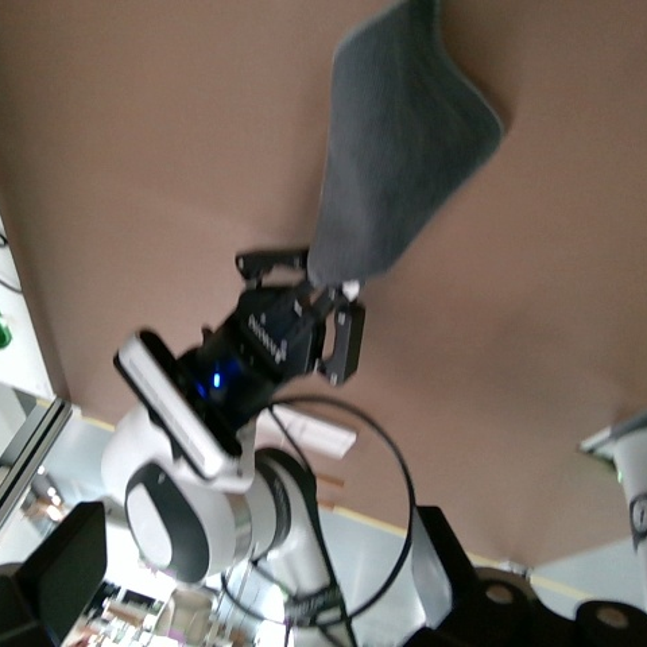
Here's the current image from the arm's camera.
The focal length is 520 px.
**I'm trying to aim at the grey cloth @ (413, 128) — tell me the sideways and up/down shift. In m, please. No need to be exact. Return JSON. Count left and down as positive.**
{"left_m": -0.11, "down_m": -0.19}

**If the gripper moves 0.1m in the direction it points, is it still short of the grey cloth, or not? Return JSON.**
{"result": true}

